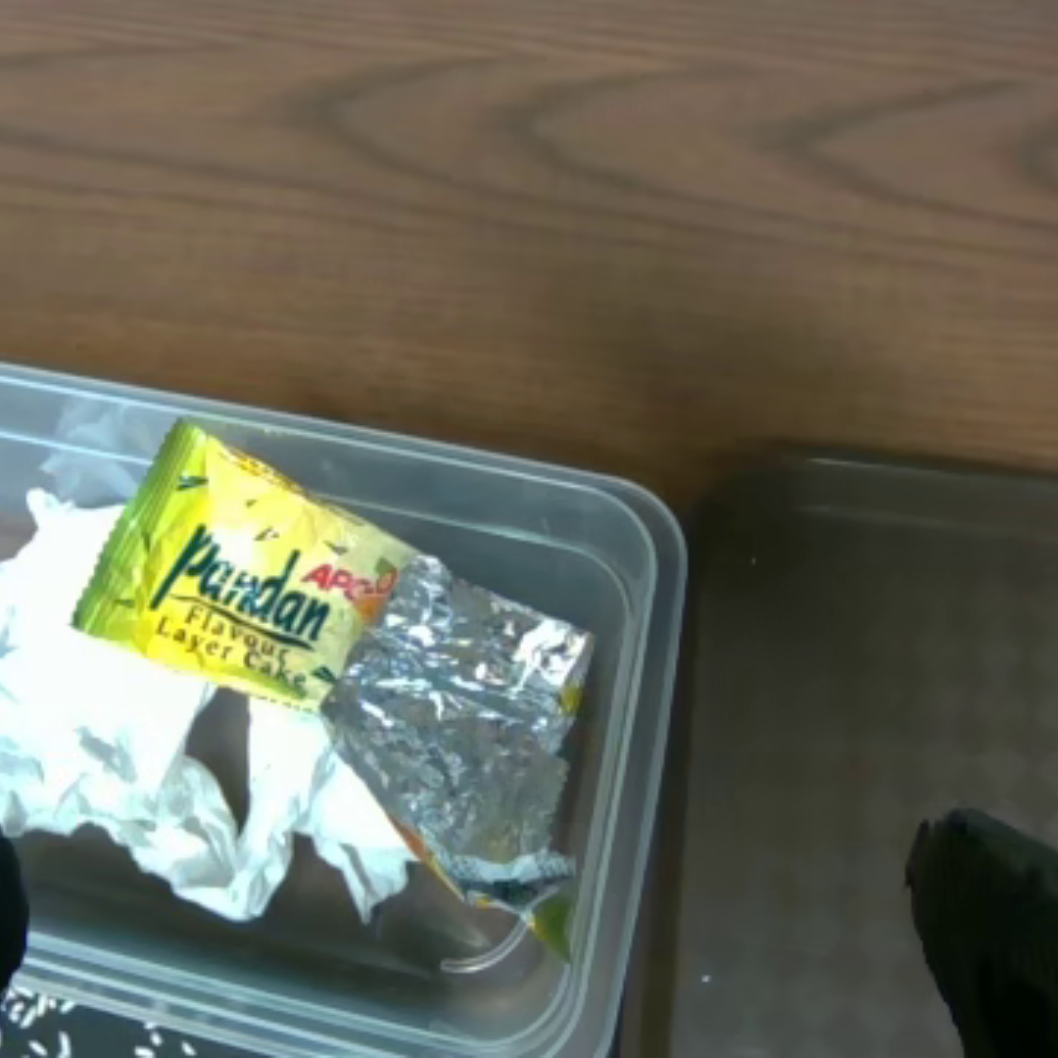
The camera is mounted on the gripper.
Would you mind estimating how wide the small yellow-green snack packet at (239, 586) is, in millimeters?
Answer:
64 millimeters wide.
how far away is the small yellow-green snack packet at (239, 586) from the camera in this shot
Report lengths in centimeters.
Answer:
The small yellow-green snack packet at (239, 586) sits about 24.1 centimeters away.
